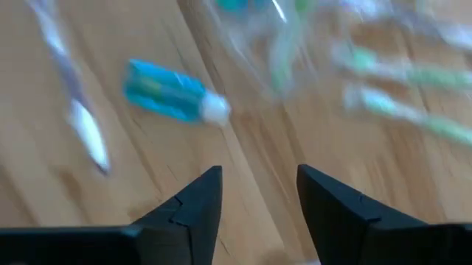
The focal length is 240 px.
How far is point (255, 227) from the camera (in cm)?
22.1
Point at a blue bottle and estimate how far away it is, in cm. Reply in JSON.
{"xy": [167, 92], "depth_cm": 19.8}
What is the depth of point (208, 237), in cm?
7.7
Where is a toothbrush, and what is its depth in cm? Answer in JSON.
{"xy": [367, 99], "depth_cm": 20.7}
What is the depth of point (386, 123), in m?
0.209
